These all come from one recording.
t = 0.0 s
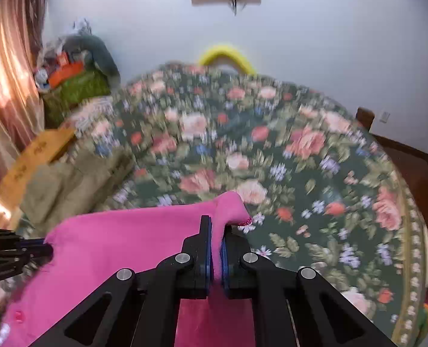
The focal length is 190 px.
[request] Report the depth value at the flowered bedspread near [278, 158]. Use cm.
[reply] 27.0
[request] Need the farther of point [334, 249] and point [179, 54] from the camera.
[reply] point [179, 54]
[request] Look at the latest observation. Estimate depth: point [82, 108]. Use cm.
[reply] 75.0
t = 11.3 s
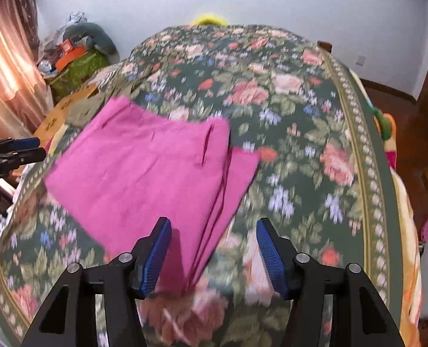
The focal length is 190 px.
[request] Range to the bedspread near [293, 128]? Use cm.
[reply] 21.5
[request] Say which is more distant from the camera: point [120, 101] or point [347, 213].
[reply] point [120, 101]
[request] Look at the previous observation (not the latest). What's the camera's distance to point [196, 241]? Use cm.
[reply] 9.3
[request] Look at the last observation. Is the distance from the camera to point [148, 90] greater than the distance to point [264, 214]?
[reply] yes
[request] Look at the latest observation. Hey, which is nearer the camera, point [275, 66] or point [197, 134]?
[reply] point [197, 134]
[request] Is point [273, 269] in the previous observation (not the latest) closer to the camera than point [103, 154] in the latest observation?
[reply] yes
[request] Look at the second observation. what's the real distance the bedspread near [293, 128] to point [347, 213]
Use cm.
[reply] 12.3
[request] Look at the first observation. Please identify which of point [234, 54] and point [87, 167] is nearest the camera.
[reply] point [87, 167]
